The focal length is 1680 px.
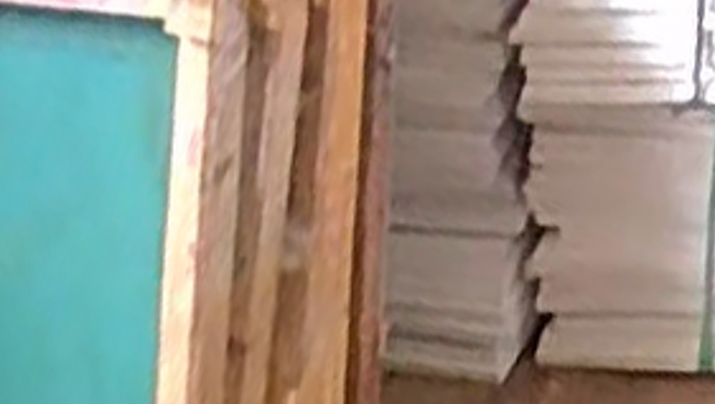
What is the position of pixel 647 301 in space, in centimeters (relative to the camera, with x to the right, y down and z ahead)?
(19.6, 6.7, 112.9)

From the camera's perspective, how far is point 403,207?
44.03 inches

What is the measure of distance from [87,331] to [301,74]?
18.1cm

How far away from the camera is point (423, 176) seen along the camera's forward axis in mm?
1113

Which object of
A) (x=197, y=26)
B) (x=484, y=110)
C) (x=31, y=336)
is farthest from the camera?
(x=484, y=110)

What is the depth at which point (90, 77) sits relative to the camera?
0.90m

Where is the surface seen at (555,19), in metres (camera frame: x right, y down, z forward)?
(0.122, -0.113, 1.036)

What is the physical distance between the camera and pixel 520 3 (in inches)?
41.15

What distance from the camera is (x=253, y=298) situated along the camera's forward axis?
91.5 cm

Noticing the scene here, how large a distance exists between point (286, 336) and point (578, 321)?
0.29 metres

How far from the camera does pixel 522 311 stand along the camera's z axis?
1163mm

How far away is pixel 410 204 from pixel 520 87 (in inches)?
4.30

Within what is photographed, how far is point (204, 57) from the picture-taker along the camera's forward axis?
855 millimetres

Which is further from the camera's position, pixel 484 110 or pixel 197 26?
pixel 484 110

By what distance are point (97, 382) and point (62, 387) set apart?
0.02m

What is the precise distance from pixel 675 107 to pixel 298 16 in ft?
0.87

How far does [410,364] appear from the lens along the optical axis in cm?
115.8

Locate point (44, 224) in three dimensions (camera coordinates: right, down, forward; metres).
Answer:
(-0.168, 0.013, 0.938)

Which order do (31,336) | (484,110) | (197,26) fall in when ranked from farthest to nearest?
1. (484,110)
2. (31,336)
3. (197,26)

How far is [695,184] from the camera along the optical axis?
3.514 feet

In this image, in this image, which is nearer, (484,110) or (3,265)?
(3,265)

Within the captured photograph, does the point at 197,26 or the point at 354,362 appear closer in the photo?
the point at 197,26

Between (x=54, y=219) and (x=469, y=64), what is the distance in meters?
0.29
